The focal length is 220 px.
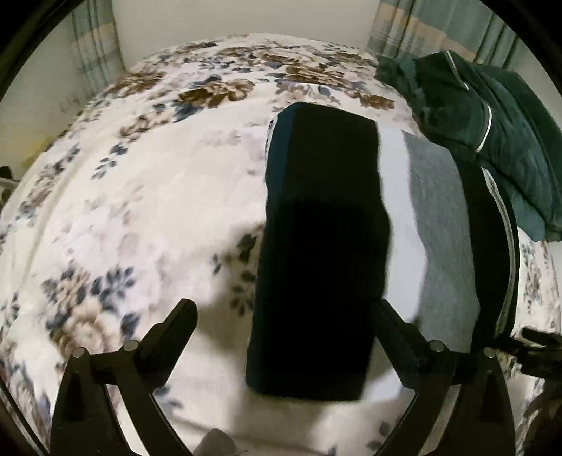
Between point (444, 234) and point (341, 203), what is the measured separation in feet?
0.293

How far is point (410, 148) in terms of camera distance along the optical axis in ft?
0.486

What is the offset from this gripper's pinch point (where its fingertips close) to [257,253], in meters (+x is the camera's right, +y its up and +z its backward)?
(-0.022, 0.021, -0.071)

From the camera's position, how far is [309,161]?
13.6cm

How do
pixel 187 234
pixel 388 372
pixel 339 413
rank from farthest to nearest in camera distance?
pixel 187 234
pixel 339 413
pixel 388 372

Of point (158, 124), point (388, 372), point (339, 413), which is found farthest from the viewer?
point (158, 124)

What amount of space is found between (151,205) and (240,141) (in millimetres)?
143

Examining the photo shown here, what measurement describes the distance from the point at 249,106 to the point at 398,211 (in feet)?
0.992

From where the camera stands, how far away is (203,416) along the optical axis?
12.9cm

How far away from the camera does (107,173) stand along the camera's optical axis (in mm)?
233

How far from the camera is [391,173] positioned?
13.8cm

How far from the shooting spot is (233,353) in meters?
0.160

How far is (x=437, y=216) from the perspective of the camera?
0.436 feet

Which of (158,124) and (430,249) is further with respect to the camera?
(158,124)

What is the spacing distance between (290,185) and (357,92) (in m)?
0.411

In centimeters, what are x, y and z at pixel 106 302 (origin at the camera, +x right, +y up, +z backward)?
(-18.0, -6.6, -16.0)

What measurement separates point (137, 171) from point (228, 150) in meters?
0.131

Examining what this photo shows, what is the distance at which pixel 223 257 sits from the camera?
0.644ft

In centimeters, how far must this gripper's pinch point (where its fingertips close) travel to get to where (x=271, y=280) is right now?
1.4

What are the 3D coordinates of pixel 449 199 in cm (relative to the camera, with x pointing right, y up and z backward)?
(14.2, 3.4, -13.9)

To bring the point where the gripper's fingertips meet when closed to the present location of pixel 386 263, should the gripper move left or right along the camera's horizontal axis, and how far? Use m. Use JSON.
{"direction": "right", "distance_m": 0.065}

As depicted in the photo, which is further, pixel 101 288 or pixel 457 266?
pixel 101 288

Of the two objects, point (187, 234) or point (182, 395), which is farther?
point (187, 234)

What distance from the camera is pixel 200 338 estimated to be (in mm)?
162

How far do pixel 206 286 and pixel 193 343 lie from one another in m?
0.054

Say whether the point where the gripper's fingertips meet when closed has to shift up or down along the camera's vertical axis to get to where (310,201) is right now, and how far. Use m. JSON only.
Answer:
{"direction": "up", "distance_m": 0.057}

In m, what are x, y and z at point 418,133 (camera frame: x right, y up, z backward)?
(0.283, 0.219, -0.338)
